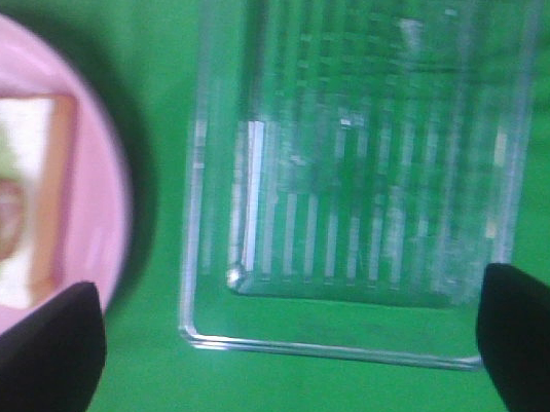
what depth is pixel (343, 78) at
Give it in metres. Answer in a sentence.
In this image, the depth of pixel (343, 78) is roughly 0.251 metres.
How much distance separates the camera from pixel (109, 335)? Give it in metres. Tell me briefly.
By my estimate, pixel (109, 335) is 0.291 metres from the camera.
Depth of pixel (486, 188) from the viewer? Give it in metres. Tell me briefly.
Pixel (486, 188) appears at a camera distance of 0.248 metres.
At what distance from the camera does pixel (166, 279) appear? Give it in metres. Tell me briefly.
From the lens, pixel (166, 279) is about 0.281 metres away.
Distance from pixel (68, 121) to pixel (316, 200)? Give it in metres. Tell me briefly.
Pixel (316, 200) and pixel (68, 121) sit about 0.131 metres from each other.
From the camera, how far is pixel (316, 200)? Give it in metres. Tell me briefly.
Pixel (316, 200) is at a depth of 0.259 metres.
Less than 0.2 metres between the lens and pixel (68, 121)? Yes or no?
no
